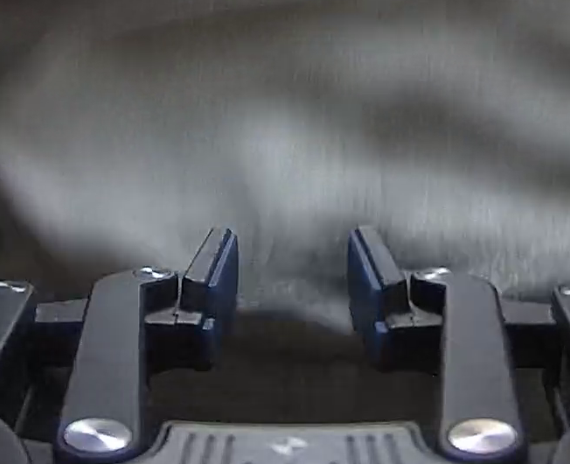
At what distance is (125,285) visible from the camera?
0.10 metres

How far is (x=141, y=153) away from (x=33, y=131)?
6.6cm

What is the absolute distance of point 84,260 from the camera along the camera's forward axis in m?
0.21

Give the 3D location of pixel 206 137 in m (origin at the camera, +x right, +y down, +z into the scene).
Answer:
(-0.030, -0.036, 0.249)

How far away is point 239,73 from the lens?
27.4 cm

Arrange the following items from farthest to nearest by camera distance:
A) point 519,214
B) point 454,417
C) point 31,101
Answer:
point 31,101, point 519,214, point 454,417

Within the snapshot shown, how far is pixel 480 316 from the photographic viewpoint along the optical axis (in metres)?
0.09

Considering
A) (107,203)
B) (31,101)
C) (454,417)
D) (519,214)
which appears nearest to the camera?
(454,417)

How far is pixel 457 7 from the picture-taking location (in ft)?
0.86

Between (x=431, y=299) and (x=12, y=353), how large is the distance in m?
0.06

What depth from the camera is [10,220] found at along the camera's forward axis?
23.2 cm

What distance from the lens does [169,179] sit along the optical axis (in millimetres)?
236

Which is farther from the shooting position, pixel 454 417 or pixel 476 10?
pixel 476 10

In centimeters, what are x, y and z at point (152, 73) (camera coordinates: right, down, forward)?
(-6.1, -7.1, 28.9)

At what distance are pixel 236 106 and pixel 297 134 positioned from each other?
0.114ft

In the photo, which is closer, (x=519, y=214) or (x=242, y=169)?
(x=519, y=214)

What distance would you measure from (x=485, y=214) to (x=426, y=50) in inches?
3.57

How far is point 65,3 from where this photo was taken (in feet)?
1.56

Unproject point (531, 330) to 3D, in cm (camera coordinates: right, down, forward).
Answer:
(3.5, 1.5, 8.9)

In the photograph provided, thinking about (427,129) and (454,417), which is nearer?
(454,417)

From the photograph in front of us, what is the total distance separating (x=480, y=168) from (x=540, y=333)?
0.12 metres

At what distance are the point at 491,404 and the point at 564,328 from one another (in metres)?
0.02

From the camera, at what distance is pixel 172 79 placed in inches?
11.19
